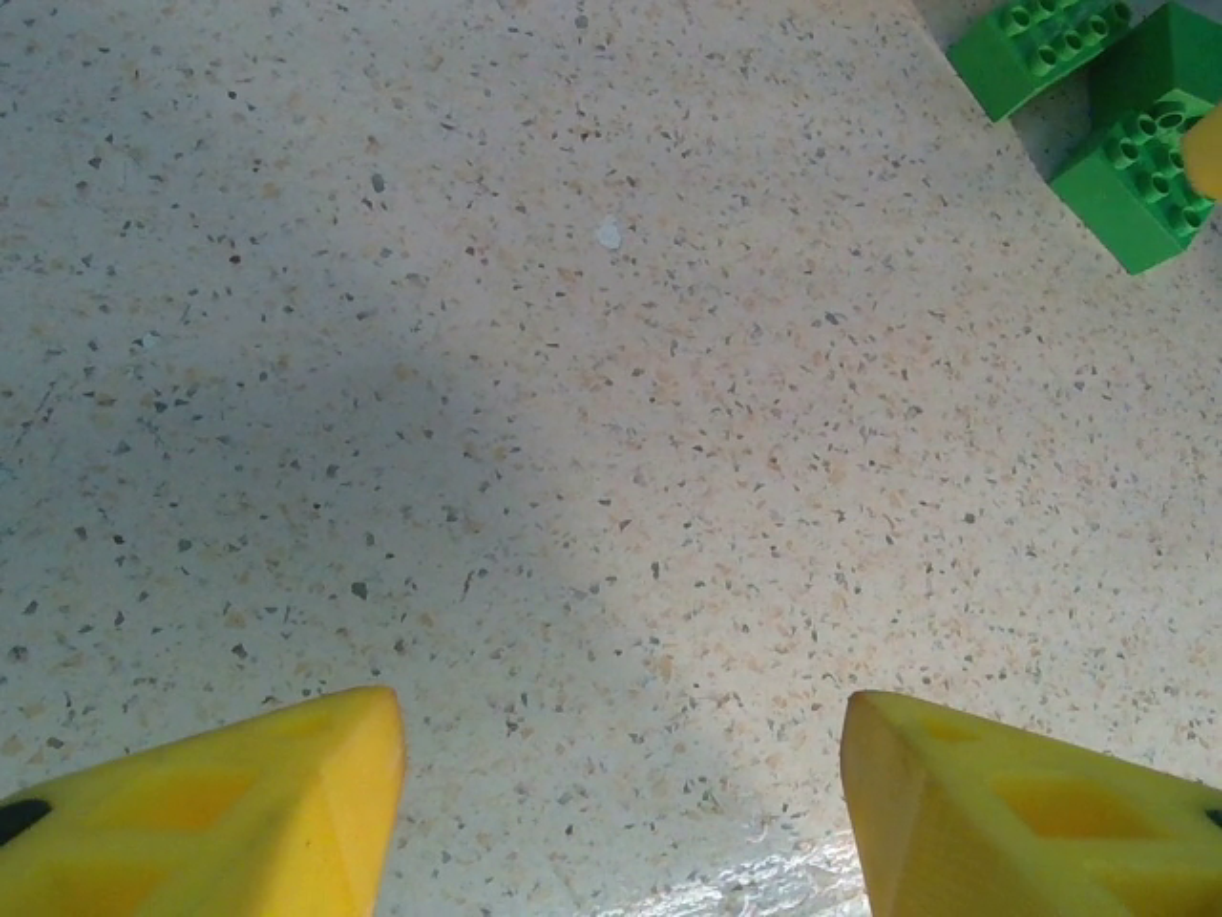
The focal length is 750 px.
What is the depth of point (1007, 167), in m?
0.265
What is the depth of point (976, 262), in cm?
25.1
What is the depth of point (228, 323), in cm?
17.6
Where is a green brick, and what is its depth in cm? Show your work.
Position in the image: (1121, 182)
Opposite edges: (1100, 131), (1195, 233)
Size in the image = √((1195 - 1100)² + (233 - 131)²) = 139 px
Real size ≈ 4.7 cm
Distance = focal length · real size / size in the image = 750 · 4.7 / 139 = 25.4 cm
